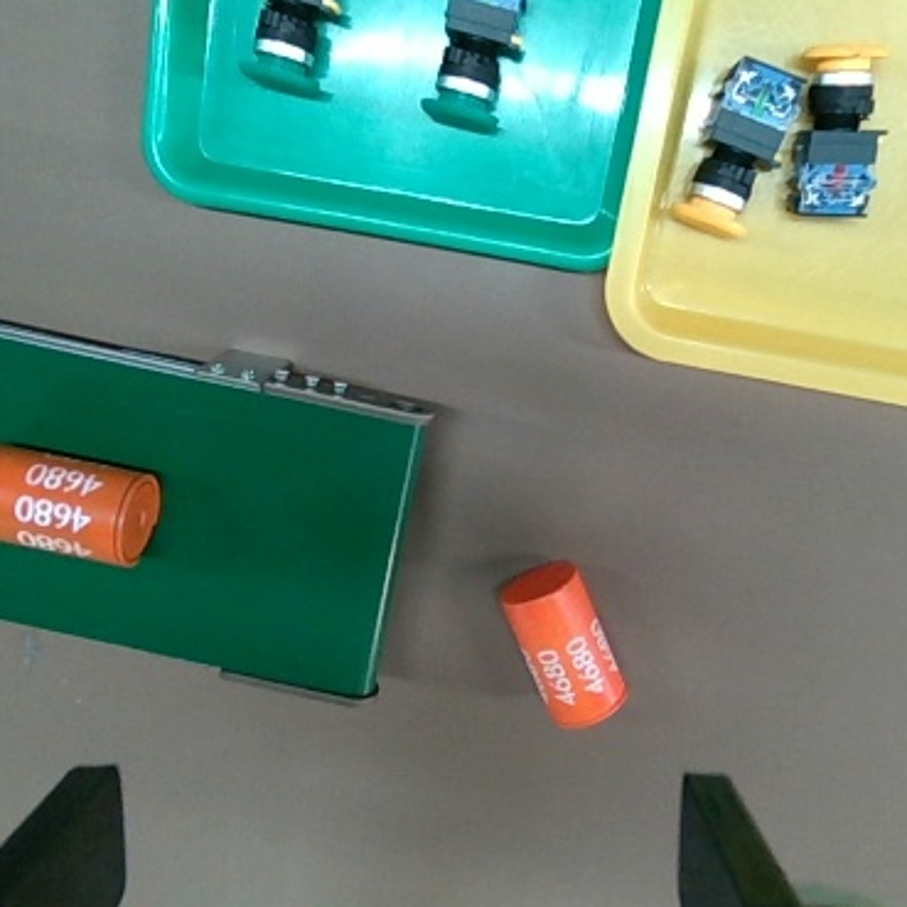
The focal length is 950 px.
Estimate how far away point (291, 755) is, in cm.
58.8
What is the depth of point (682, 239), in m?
0.491
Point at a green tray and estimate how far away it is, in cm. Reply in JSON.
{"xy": [355, 158], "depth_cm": 49.0}
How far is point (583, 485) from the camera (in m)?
0.530
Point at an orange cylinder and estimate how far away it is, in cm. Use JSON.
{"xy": [28, 497], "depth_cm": 44.4}
